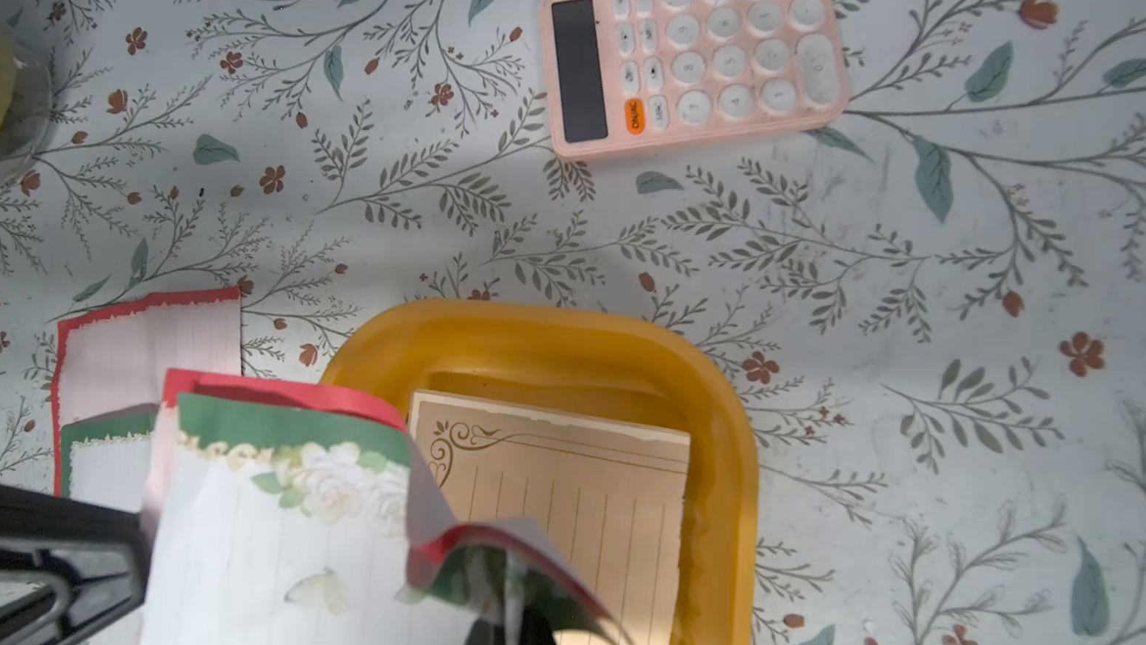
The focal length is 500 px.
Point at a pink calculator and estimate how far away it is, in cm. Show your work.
Pixel: (701, 53)
Edge pixels: (546, 81), (837, 34)
Apparent size = √((837 - 546)² + (81 - 34)²) = 295 px
Actual size ≈ 14.2 cm
Distance = focal length · actual size / apparent size = 500 · 14.2 / 295 = 24.1 cm
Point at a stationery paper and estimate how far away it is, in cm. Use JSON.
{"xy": [583, 473], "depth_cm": 22.5}
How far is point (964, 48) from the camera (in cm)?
23.8
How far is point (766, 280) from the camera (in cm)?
23.9
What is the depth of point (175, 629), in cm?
10.8
